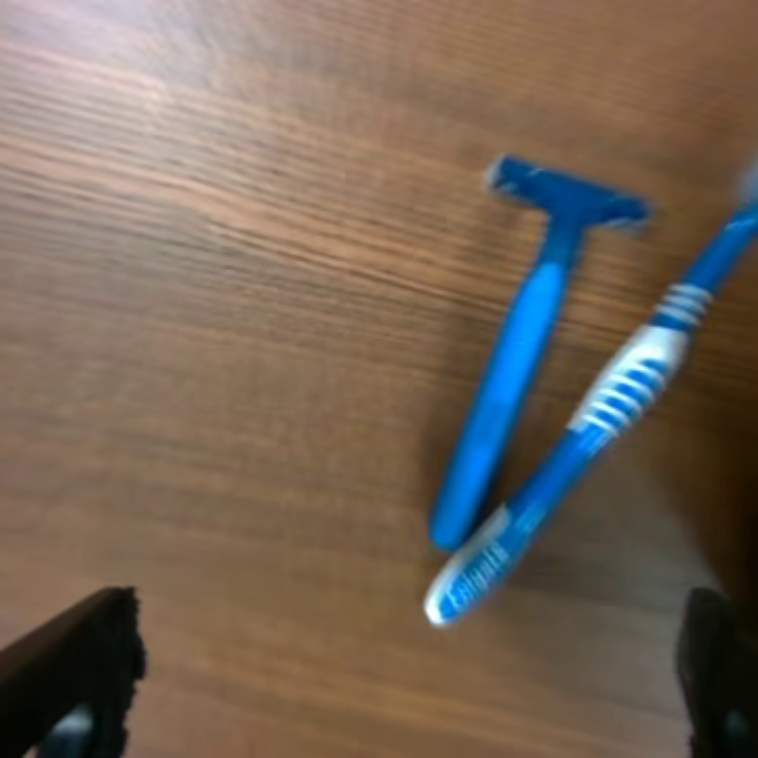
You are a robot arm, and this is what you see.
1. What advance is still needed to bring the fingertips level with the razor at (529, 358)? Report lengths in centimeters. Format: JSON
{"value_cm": 10}
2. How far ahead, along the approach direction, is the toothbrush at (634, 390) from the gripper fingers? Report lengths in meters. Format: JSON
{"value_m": 0.10}
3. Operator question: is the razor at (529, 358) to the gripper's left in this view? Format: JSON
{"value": false}
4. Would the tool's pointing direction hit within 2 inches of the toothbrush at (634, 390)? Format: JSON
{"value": false}
